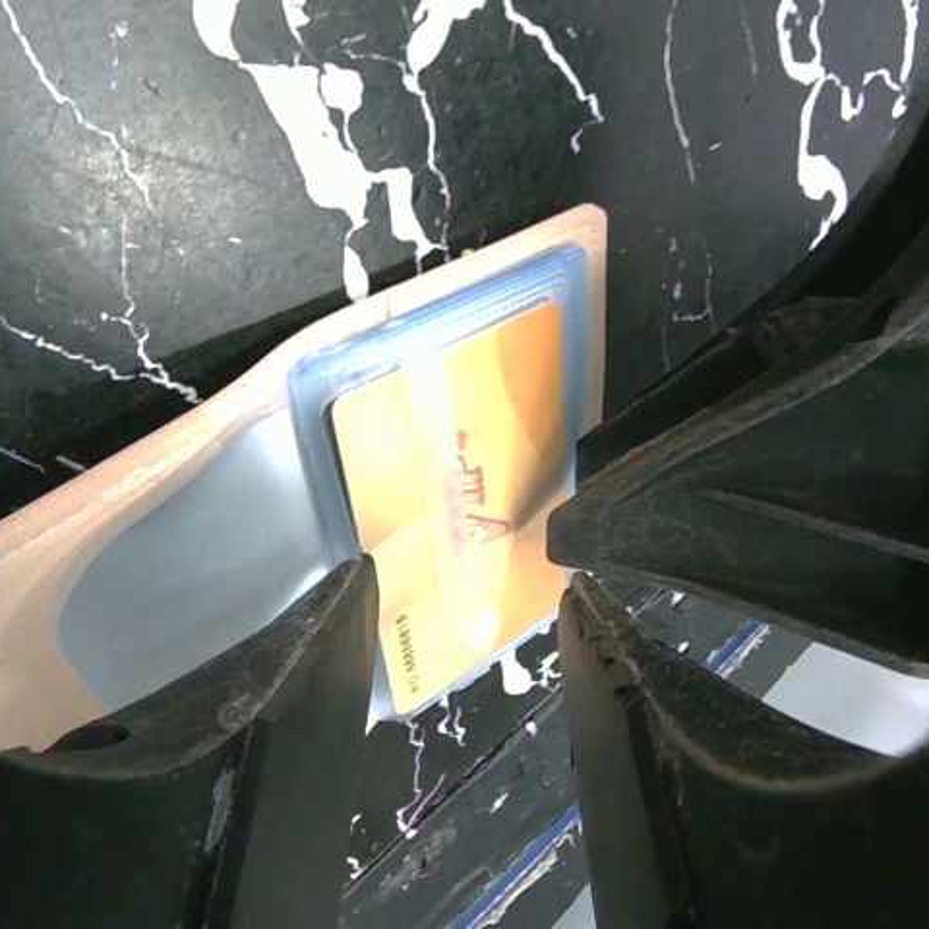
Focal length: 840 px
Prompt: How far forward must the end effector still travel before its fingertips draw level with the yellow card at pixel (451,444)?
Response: 1.4 in

